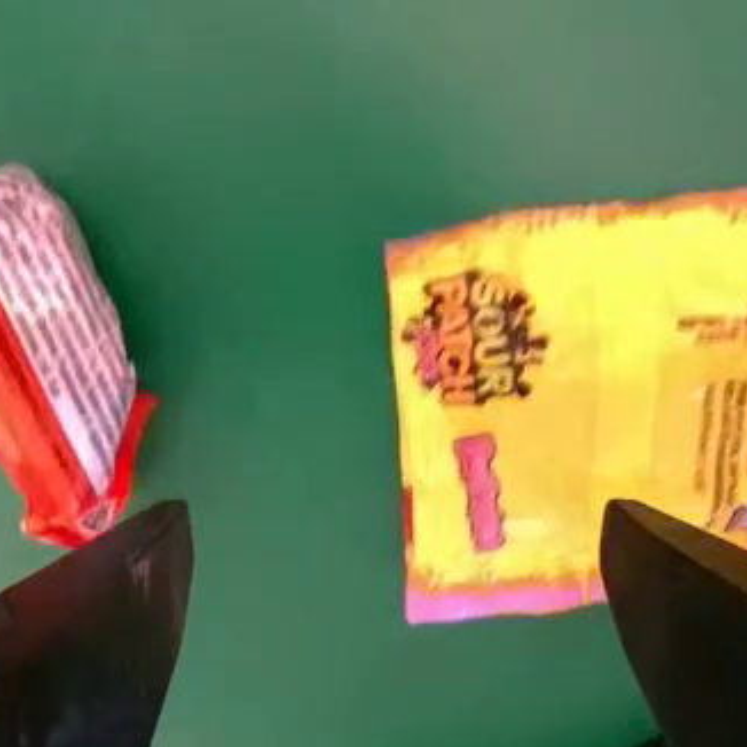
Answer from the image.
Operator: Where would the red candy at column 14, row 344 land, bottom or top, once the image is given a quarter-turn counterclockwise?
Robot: Bottom.
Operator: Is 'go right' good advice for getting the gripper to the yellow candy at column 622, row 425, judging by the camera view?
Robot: Yes.
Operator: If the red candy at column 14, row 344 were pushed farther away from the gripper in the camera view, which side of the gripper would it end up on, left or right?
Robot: Left.
